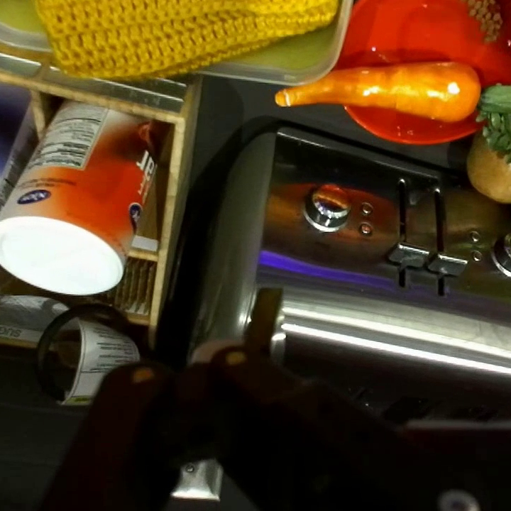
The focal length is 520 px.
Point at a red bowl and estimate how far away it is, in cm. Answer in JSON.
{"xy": [399, 131], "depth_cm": 39.9}
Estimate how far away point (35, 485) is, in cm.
50.2
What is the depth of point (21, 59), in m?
0.367
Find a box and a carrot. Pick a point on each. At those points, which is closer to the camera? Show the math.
Box: at (172, 199), depth ≈ 41.2 cm
Carrot: at (417, 89), depth ≈ 35.2 cm
Depths: 35.2 < 41.2
Closer: carrot
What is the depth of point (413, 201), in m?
0.433
